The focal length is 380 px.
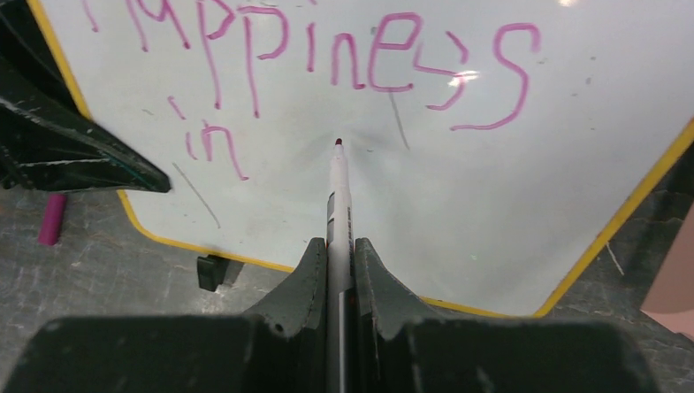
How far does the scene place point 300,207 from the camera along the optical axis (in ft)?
0.769

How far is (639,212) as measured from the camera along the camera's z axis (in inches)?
11.54

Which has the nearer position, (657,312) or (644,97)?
(644,97)

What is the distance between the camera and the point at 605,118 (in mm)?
156

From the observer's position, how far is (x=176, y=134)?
217 mm

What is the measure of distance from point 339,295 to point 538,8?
4.77 inches

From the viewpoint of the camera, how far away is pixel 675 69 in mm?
138

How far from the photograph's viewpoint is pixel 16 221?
0.318m

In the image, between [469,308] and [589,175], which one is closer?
[589,175]

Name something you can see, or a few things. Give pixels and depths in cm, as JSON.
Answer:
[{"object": "marker", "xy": [339, 192], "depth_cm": 15.4}]

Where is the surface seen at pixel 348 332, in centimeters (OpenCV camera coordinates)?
(0.0, 3.4, 9.5)

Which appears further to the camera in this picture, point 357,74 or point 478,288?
point 478,288

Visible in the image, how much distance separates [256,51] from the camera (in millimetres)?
172

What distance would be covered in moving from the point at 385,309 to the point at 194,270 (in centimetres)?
26.3

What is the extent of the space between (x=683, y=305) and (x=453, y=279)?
117 mm

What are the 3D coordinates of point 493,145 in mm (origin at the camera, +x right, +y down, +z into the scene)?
(68, -24, 178)

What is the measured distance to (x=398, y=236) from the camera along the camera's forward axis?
234mm

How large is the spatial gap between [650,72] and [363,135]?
0.383 feet
